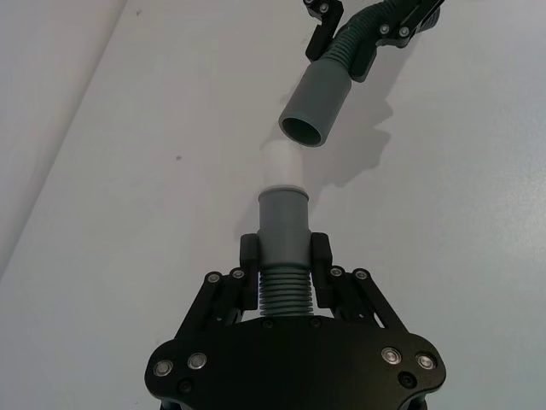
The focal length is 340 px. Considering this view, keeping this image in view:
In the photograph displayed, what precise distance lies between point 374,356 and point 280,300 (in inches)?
1.97

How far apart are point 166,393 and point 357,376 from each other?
47 millimetres

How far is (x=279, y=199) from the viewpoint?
5.87 inches

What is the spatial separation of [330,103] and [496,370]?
0.16 meters

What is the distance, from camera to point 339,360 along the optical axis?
8.8 cm

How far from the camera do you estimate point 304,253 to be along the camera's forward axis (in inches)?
5.63

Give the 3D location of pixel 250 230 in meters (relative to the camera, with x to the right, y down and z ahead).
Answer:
(-0.015, 0.017, 0.236)

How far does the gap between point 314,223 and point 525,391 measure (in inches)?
5.54

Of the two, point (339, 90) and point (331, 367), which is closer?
point (331, 367)

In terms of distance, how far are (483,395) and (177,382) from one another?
0.16 meters

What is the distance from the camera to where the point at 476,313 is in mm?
185

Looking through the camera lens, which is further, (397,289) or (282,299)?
(397,289)

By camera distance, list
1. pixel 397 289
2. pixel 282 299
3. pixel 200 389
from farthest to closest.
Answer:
1. pixel 397 289
2. pixel 282 299
3. pixel 200 389

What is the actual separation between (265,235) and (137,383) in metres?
0.13

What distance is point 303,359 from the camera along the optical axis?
0.09 m

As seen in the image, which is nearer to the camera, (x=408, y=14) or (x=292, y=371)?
(x=292, y=371)

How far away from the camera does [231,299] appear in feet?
0.40

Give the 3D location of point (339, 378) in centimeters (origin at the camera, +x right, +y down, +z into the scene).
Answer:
(1.7, 4.3, 8.3)

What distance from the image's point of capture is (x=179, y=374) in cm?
8.4

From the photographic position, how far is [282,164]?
158 millimetres

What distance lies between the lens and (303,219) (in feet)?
0.49

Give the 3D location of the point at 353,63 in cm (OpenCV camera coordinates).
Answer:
(4.1, -7.2, 16.7)

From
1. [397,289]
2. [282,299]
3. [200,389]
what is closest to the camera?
[200,389]
